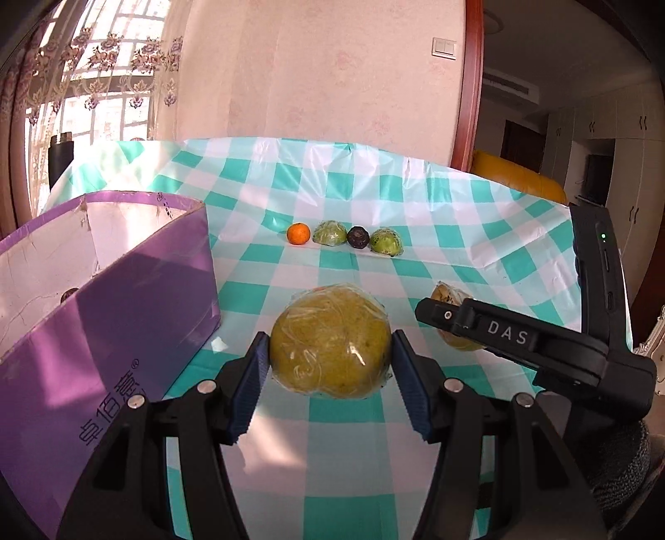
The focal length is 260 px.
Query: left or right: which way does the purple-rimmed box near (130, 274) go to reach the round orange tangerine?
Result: Right.
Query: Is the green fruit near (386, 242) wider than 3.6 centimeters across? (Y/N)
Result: Y.
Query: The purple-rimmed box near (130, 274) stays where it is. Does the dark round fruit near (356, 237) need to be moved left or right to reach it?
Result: Left.
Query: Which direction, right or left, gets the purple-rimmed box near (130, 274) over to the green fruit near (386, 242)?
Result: Right.
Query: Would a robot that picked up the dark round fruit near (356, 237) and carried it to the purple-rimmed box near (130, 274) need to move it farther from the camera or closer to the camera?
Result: Closer.
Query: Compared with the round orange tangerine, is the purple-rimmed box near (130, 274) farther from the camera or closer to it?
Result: Closer.
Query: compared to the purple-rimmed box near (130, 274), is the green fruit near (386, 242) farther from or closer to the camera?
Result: Farther.
